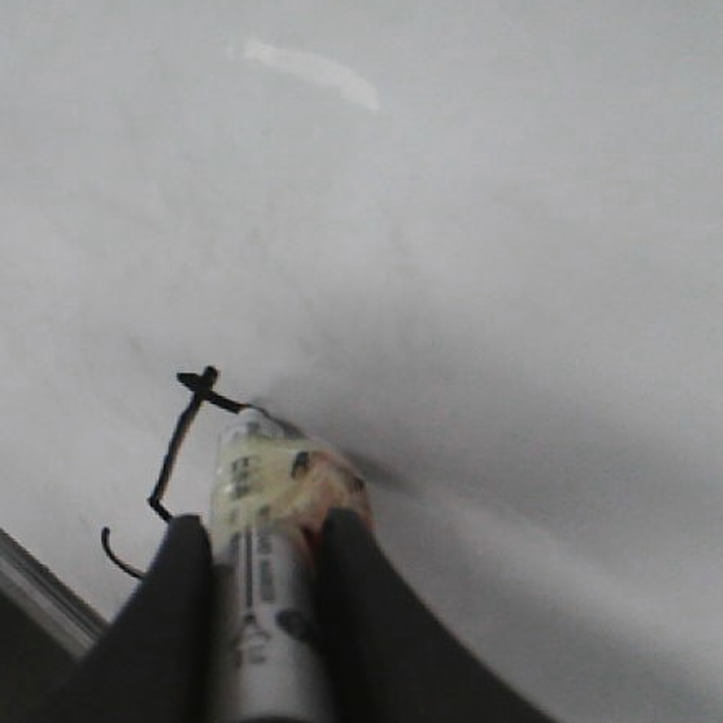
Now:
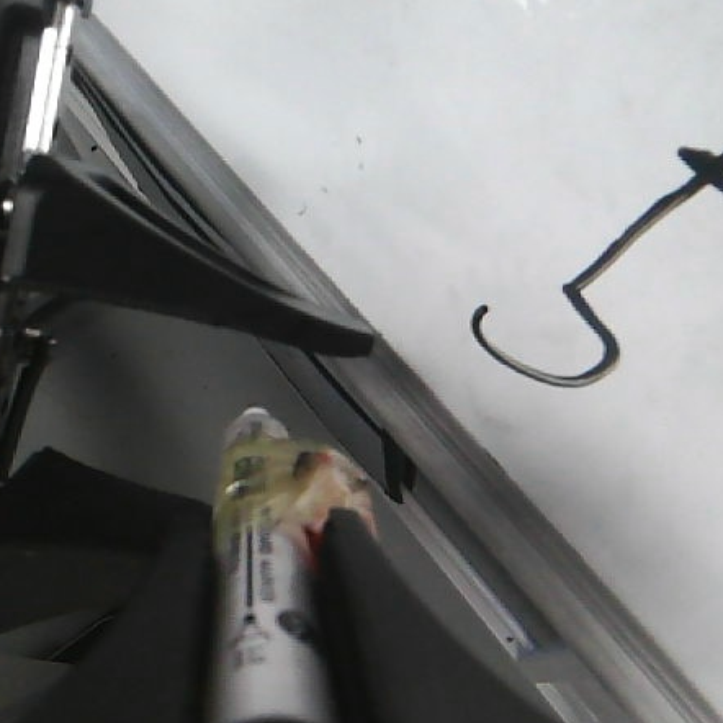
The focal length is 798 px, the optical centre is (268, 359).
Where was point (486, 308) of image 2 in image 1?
[107, 529]
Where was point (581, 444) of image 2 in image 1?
hidden
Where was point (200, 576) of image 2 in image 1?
on the gripper
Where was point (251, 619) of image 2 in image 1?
moved
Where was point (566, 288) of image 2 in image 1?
[155, 502]
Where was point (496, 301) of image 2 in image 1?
[114, 523]
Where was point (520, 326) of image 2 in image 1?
[138, 541]
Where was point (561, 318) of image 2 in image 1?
[161, 528]
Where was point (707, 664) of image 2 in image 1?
out of view
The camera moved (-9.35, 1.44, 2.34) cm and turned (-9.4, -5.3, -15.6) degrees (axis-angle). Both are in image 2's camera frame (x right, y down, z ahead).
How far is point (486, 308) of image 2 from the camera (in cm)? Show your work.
Same point in image 1: (107, 529)
Lens distortion: small
Corrected for the turn = (107, 529) rotated by (9.4, 5.3, 15.6) degrees = (163, 358)
Shift in x = 163 - 486 = -323 px
Pixels from centre = 163 - 268 = -105 px
Depth = (focal length × move right - pixels from centre × move ahead) / shift = (798 × (-9.35) - (-105) × 2.34) / (-323) = (-7461.3 - (-245.7)) / (-323) = -7215.6 / (-323) = 22.3 cm
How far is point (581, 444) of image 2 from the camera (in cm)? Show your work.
Same point in image 1: hidden, so can't triangulate
Depth by eye ≈ 21.5 cm
